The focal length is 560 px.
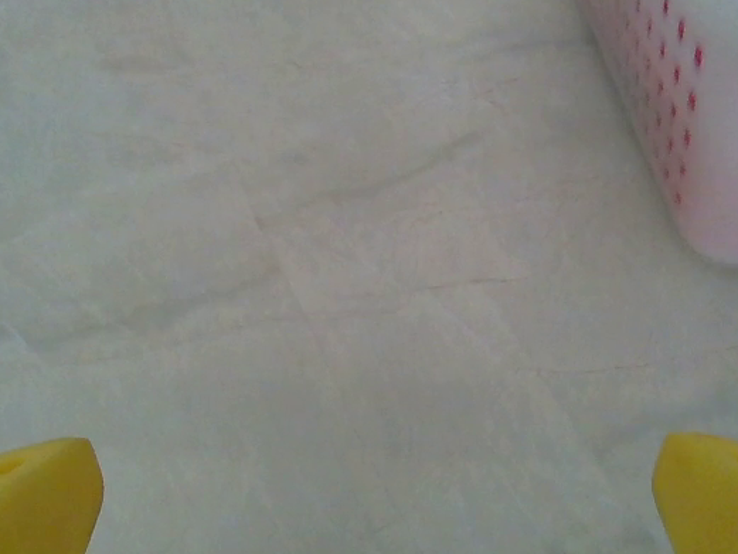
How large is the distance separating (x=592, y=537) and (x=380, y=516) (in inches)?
2.20

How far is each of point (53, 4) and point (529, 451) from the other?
1.132 ft

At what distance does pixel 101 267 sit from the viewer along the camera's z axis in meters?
0.21

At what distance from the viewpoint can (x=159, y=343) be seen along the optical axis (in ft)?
0.63

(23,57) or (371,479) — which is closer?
(371,479)

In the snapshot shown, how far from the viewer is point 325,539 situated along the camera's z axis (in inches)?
6.06

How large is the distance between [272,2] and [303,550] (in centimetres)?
26.1

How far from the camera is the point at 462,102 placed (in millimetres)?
234

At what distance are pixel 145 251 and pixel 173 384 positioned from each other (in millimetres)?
58

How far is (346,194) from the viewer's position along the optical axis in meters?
0.21

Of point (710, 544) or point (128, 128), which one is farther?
point (128, 128)

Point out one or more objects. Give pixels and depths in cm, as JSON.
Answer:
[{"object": "basket wall", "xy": [714, 126], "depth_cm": 14.2}]

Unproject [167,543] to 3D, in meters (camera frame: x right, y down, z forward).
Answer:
(-0.056, 0.075, 0.158)

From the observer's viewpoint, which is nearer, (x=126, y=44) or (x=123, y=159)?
(x=123, y=159)

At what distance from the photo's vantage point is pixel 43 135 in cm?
25.5

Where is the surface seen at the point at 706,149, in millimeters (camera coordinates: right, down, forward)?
(92, -35, 150)

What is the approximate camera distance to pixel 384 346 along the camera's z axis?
181 mm

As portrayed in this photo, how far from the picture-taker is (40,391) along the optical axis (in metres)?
0.19
